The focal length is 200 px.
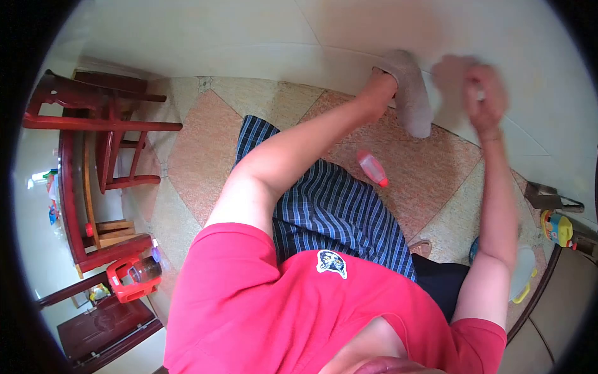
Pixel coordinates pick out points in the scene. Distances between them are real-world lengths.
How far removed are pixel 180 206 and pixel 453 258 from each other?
133.7cm

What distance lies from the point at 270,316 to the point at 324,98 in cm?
65.4

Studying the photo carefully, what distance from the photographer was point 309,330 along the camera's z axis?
13.1 cm

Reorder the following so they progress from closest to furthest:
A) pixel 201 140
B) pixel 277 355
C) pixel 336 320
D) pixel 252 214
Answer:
pixel 277 355 < pixel 336 320 < pixel 252 214 < pixel 201 140

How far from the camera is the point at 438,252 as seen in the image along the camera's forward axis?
0.536m

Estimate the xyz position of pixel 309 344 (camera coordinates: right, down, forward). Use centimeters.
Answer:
(0.6, 13.3, 12.6)

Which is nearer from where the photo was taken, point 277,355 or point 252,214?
point 277,355

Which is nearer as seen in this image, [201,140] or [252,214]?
[252,214]

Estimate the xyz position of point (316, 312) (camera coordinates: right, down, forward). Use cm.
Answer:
(1.4, 11.3, 14.9)

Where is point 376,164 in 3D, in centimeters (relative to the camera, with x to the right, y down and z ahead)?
(14.3, -4.2, 34.2)

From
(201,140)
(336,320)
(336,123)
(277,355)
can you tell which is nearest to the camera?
(277,355)

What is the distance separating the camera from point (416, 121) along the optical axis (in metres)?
0.301

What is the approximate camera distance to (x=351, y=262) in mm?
223

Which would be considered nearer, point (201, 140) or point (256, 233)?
point (256, 233)

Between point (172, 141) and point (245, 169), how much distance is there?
0.970 m

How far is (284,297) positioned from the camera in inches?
5.54

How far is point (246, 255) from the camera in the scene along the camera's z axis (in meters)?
0.159

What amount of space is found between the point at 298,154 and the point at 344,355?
0.819 ft

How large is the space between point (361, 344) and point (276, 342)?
0.341 feet

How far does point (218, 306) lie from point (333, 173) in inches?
13.34

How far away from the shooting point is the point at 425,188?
1.762 ft

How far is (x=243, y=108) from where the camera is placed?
741 mm

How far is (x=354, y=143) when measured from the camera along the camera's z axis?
61.0 cm
